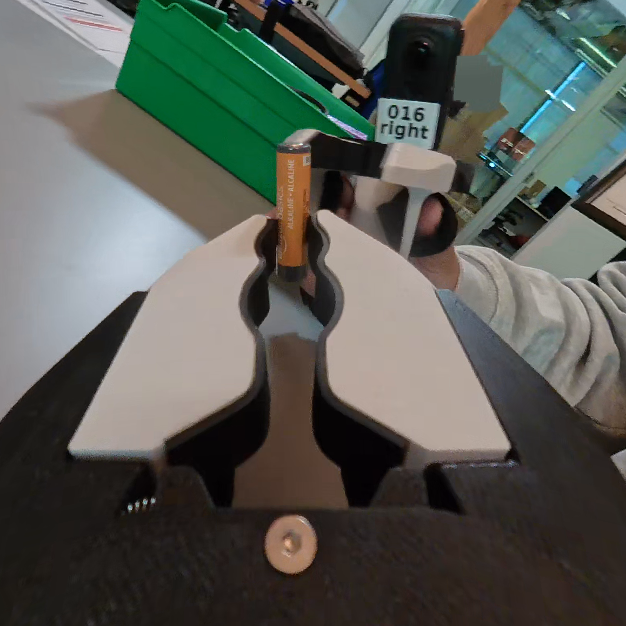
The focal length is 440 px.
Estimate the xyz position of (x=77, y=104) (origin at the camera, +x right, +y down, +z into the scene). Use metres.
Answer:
(-0.195, -0.174, 0.325)

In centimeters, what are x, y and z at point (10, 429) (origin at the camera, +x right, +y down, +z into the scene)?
(-4.7, 1.6, 6.9)

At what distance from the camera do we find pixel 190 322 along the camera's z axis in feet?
0.28

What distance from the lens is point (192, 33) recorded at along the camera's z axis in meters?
0.34

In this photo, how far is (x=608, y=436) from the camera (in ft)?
1.33

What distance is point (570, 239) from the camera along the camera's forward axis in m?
2.92

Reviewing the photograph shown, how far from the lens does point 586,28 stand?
4493 mm

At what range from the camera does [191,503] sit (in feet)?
0.20

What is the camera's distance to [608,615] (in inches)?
2.14

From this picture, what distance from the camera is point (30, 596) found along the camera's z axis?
0.05 metres

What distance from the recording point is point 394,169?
15.2 cm

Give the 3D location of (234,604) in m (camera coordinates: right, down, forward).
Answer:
(-0.008, 0.029, 0.051)
